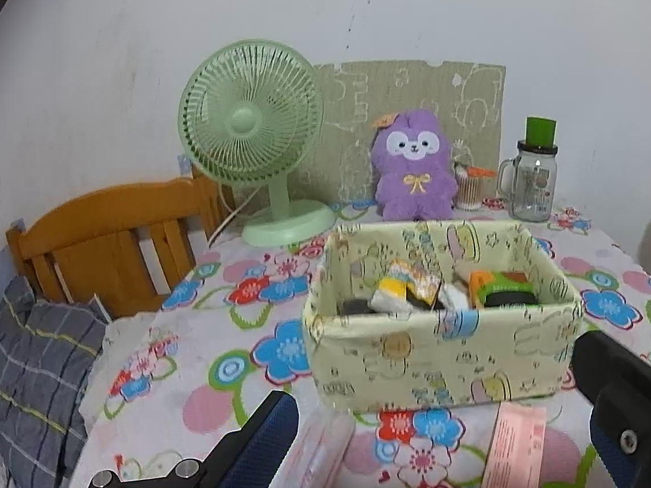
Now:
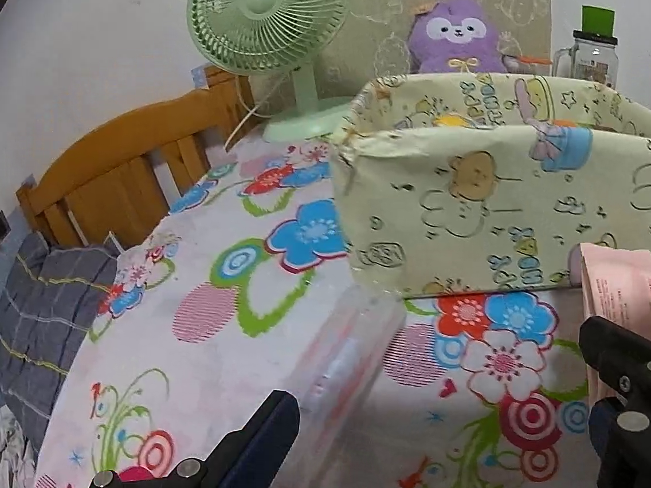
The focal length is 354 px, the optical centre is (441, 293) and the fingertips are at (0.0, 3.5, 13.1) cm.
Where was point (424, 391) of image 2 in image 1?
[368, 478]
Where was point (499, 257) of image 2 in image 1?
[419, 390]
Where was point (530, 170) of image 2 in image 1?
[435, 340]
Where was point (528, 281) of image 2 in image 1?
[442, 403]
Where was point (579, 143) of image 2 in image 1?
[469, 321]
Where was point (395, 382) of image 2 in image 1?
[350, 472]
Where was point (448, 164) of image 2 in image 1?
[379, 340]
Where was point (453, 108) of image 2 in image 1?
[397, 252]
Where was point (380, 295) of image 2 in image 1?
[339, 413]
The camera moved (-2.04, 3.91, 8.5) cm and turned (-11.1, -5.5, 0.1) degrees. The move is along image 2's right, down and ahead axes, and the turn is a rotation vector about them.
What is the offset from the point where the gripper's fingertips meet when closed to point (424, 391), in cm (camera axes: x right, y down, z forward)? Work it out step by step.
Same point in image 1: (368, 478)
Lens distortion: too large to triangulate
Depth by eye: about 16.1 cm
Right of the camera = (x - centre x) * depth / focal length = (424 - 441) * 16.1 / 354 = -0.8 cm
Down from the camera = (y - centre y) * depth / focal length = (391 - 293) * 16.1 / 354 = 4.5 cm
Offset = (right, down, depth) - fingertips = (-0.8, 4.5, 16.1) - (0.0, 3.5, 13.1) = (-0.8, 1.0, 3.0) cm
Is that point where the fingertips would close? no
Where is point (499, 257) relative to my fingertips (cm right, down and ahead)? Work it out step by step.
Same point in image 1: (419, 390)
Lens distortion: small
Without the rotation = (419, 390) rotated by (11.1, 5.5, -0.1) degrees = (453, 319)
Disparity in y = 319 - 257 = 62 px
Pixels from centre = 319 - 293 = 26 px
Depth = (focal length * move down - pixels from centre * move ahead) / disparity = (354 * 3.91 - 26 * 8.5) / 62 = (1384.14 - 221) / 62 = 1163.14 / 62 = 18.8 cm
Right of the camera = (x - centre x) * depth / focal length = (499 - 441) * 18.8 / 354 = 3.1 cm
Down from the camera = (y - centre y) * depth / focal length = (257 - 293) * 18.8 / 354 = -1.9 cm
Offset = (right, down, depth) - fingertips = (3.1, -1.9, 18.8) - (0.0, 3.5, 13.1) = (3.1, -5.4, 5.7) cm
Is that point where the fingertips would close? no
